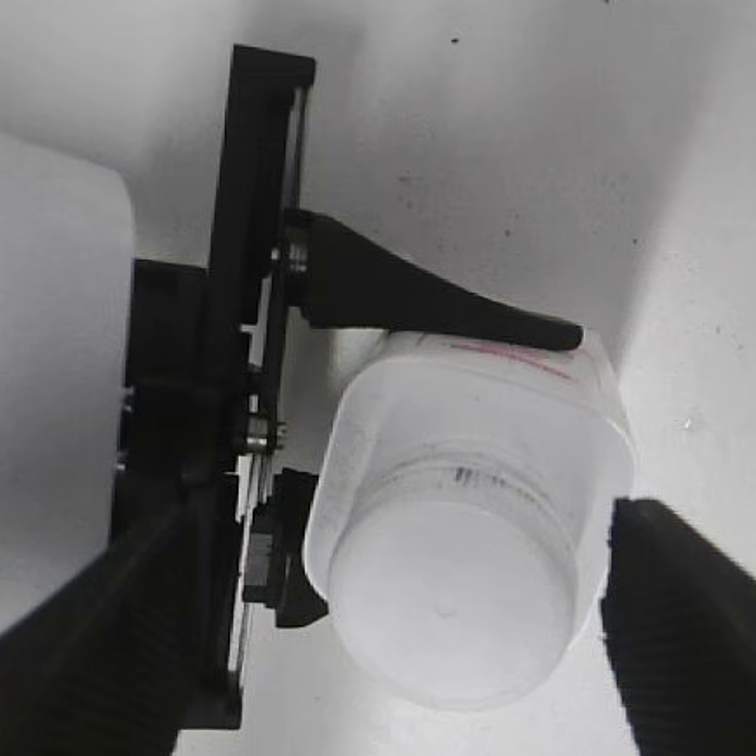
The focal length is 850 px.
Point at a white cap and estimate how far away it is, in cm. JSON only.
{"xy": [450, 587], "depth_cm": 13.1}
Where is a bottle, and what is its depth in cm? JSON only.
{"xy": [481, 457], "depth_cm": 14.0}
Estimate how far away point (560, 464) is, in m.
0.149
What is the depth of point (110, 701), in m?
0.089
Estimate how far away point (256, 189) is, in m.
0.184
